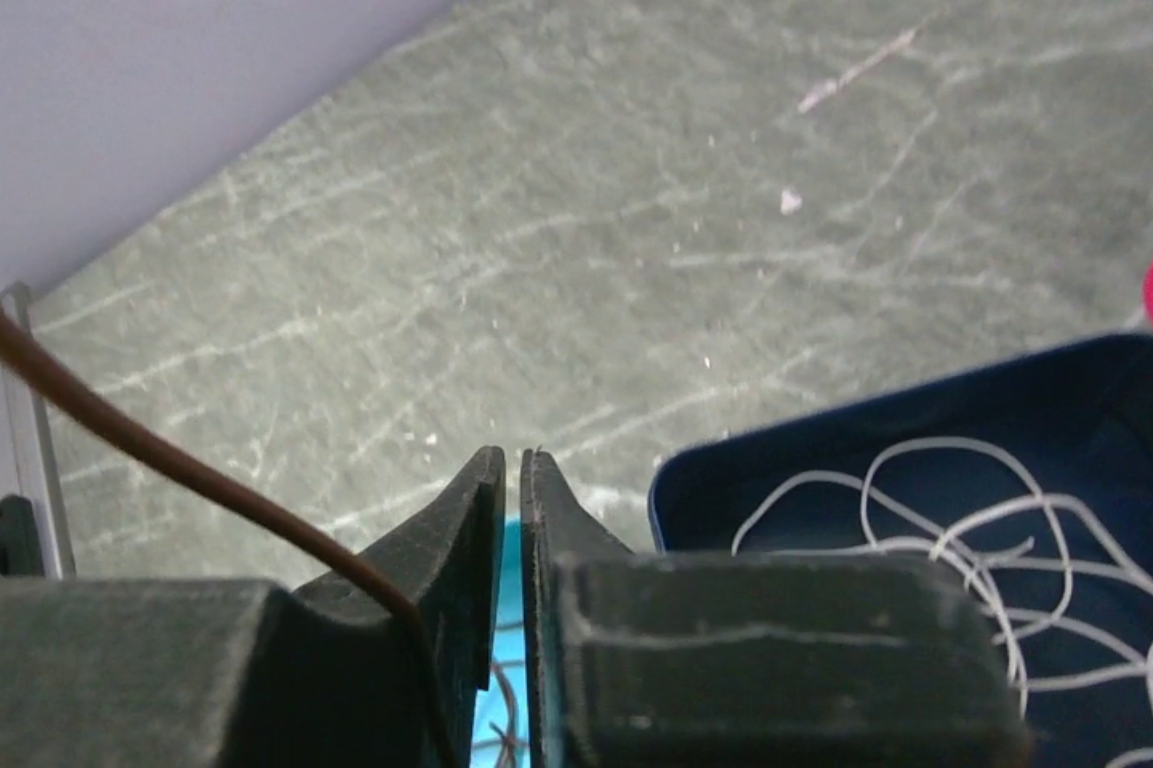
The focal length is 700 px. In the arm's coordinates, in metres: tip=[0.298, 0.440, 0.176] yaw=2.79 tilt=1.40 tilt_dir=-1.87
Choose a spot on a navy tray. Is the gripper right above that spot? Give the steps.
Navy tray: at (1089, 407)
Going straight down, the gripper lands at: (640, 617)
Gap right in the image ≈ 0.181 m
Gap up in the image ≈ 0.066 m
Image right, in the arm's axes = (cos(yaw), sin(yaw)) = (cos(2.79), sin(2.79)) = (-0.939, 0.344)
Image up, in the arm's axes = (-sin(yaw), cos(yaw)) = (-0.344, -0.939)
Move = gap right × image right + gap up × image up = 0.181 × (-0.939, 0.344) + 0.066 × (-0.344, -0.939) = (-0.193, 0.000) m
New position = tip + move = (0.298, 0.440) + (-0.193, 0.000) = (0.105, 0.440) m
Length of the move = √((-0.193)² + 0.000²) = 0.193 m
Lined up (within 0.02 m)? 0.193 ≥ 0.02, so no
